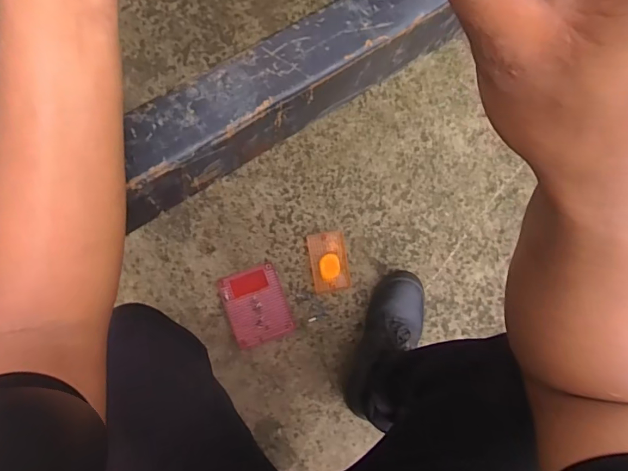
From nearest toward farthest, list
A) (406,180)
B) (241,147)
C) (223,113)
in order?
(223,113) < (241,147) < (406,180)

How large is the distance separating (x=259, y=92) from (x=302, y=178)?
20.53 inches

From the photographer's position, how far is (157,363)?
0.56 meters

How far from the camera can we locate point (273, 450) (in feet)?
2.71

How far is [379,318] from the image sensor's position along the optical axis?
828 millimetres

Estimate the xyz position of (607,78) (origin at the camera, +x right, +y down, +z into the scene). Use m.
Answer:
(0.085, -0.046, 0.123)

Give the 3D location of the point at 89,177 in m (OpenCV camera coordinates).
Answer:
(-0.149, -0.038, 0.282)

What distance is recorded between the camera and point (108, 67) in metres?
0.27

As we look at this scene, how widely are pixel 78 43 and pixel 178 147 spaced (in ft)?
0.41

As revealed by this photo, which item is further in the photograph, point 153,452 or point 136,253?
point 136,253

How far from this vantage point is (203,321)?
2.758 feet

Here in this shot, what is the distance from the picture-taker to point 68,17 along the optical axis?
240 mm

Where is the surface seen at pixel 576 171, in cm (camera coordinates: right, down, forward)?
(9.8, -2.4, 15.9)

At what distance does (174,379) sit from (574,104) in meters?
0.56

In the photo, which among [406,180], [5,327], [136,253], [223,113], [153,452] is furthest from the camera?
[406,180]

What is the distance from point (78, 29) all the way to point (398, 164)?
74.9 centimetres

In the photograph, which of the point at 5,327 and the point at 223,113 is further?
the point at 223,113

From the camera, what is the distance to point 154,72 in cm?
87.9

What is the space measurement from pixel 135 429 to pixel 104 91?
16.05 inches

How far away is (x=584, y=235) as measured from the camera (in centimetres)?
18.6

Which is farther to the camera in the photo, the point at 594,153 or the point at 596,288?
the point at 596,288

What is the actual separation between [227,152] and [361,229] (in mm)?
525

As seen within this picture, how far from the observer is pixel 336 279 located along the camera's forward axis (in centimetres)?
87.7
